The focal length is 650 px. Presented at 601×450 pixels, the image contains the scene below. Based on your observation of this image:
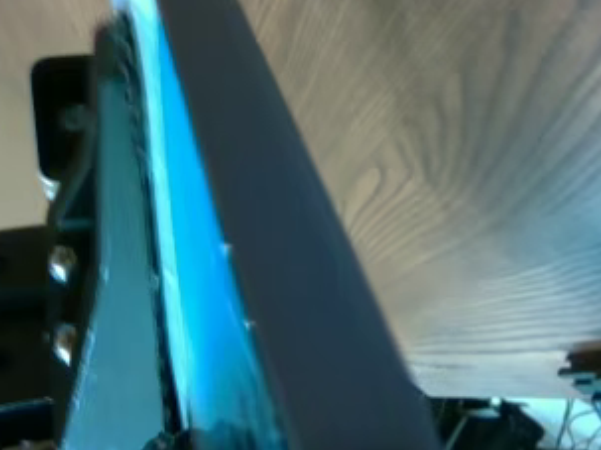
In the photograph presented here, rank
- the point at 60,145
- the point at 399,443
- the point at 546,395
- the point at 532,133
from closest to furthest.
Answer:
the point at 399,443
the point at 60,145
the point at 532,133
the point at 546,395

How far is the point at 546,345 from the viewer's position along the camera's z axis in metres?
0.50

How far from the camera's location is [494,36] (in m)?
0.28

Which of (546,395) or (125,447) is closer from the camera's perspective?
(125,447)

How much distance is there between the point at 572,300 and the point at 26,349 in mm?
360

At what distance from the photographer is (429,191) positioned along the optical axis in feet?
1.38

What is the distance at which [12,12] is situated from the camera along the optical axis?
630mm

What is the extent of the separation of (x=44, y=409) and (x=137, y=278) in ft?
0.11

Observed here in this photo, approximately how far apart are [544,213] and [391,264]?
20.8cm

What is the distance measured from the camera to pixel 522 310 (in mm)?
473

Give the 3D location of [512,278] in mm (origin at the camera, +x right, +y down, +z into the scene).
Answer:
(144, 37, 442)

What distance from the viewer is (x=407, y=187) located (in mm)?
431

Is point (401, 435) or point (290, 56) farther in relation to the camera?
point (290, 56)

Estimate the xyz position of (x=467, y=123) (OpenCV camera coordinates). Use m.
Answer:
(0.086, -0.053, 0.338)

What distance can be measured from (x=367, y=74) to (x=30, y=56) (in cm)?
50.6

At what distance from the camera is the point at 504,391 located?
25.49 inches

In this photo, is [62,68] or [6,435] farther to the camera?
[62,68]

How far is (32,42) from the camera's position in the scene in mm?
671

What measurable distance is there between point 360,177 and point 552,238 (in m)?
0.14

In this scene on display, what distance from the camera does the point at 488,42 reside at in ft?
0.93

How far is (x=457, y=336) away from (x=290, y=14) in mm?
358

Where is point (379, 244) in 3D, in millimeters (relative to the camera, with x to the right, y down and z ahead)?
(66, 17, 538)

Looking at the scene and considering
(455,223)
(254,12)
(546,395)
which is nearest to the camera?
(254,12)
